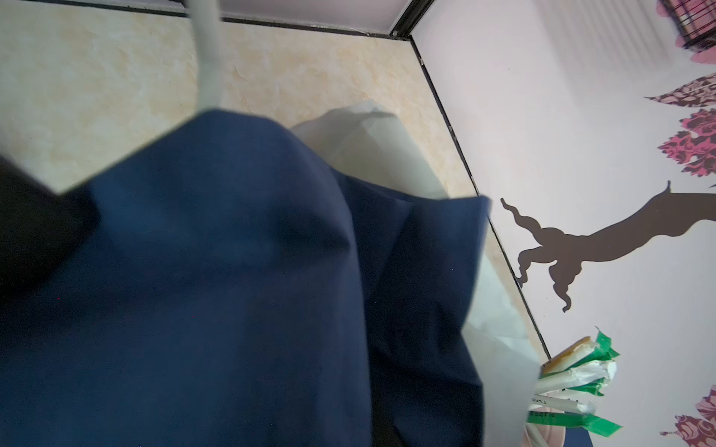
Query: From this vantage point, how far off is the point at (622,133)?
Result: 40.6 centimeters
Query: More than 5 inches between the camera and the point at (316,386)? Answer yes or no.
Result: No
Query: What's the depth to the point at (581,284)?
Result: 50.6 centimeters
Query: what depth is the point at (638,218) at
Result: 42.0 centimeters
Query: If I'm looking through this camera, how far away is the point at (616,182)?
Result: 42.7 centimeters
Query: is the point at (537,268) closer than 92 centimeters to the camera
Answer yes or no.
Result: Yes
